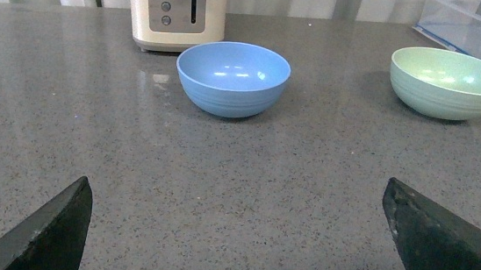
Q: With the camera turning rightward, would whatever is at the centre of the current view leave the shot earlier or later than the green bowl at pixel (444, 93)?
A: earlier
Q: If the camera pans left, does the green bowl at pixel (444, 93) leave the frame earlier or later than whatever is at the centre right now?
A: earlier
